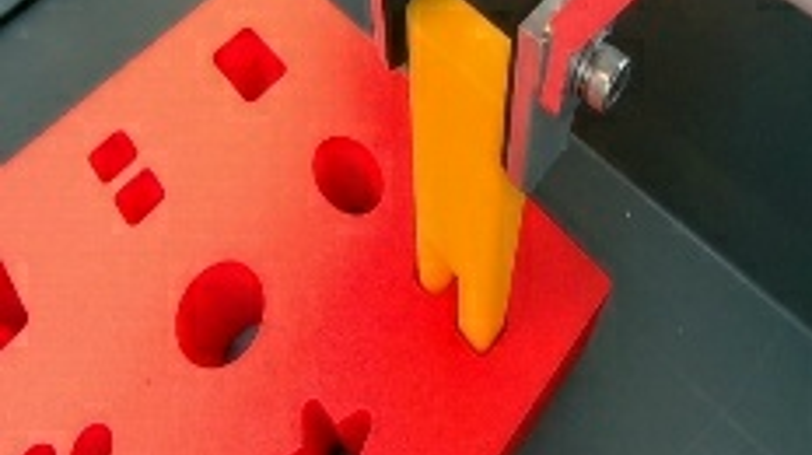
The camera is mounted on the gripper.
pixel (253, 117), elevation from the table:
5.1 centimeters
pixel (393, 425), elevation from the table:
5.0 centimeters
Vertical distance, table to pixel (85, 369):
4.9 centimeters
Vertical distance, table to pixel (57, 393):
4.9 centimeters
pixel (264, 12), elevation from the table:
5.2 centimeters
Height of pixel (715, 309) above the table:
0.0 centimeters
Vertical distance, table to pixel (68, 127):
5.2 centimeters
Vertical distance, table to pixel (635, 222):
0.0 centimeters
